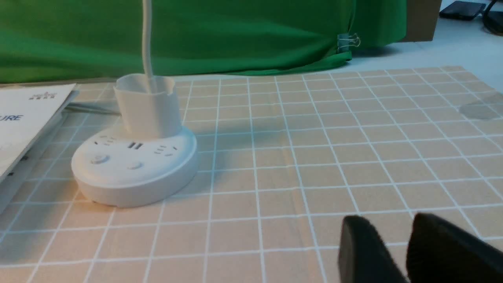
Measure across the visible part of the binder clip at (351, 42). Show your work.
Actual size ≈ 4.1 cm
Edges: (337, 43), (360, 42)
Size in the image = sqrt((360 - 337)^2 + (43 - 42)^2) = 23 px
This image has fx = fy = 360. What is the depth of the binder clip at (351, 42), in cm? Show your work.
Distance from the camera = focal length * actual size / size in the image = 360 * 4.1 / 23 = 64.2 cm
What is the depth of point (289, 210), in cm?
34.8
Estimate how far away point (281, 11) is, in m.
0.595
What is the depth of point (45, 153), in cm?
44.1
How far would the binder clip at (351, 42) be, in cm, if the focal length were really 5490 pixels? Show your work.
Distance from the camera = focal length * actual size / size in the image = 5490 * 4.1 / 23 = 978.7 cm
